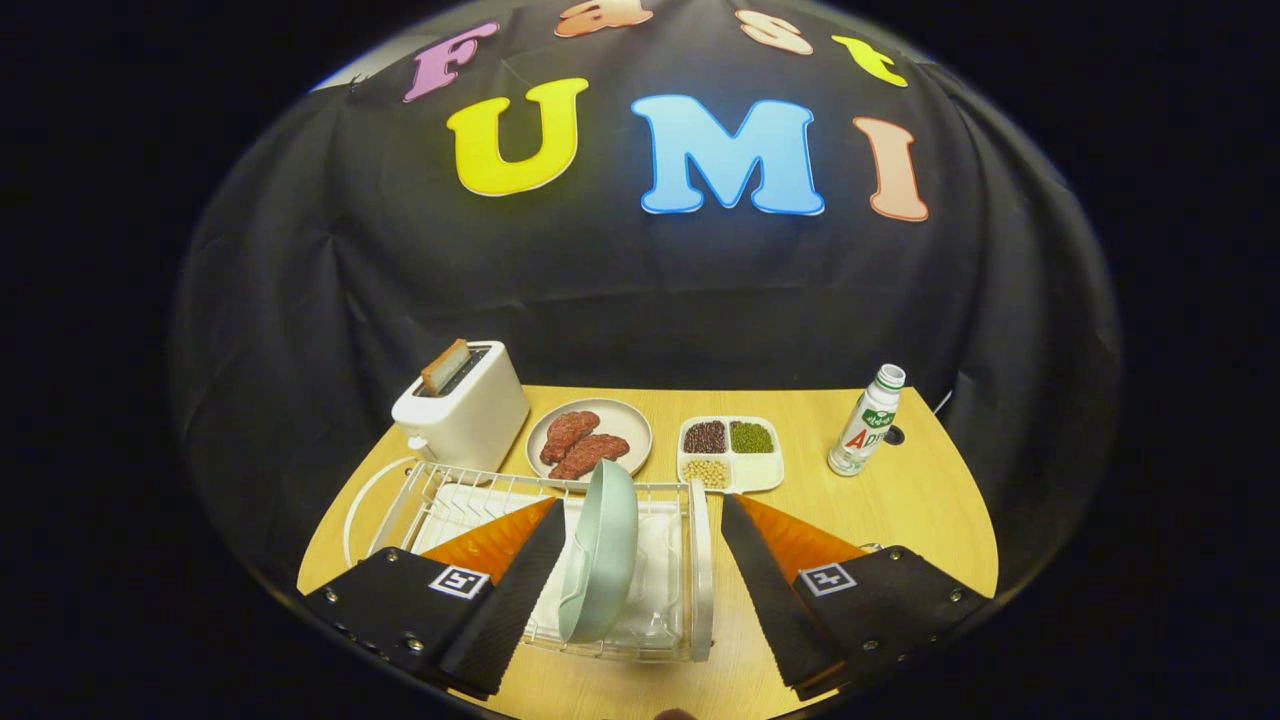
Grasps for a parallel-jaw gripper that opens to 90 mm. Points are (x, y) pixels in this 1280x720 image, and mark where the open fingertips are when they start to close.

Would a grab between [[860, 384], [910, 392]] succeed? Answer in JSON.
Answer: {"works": true}

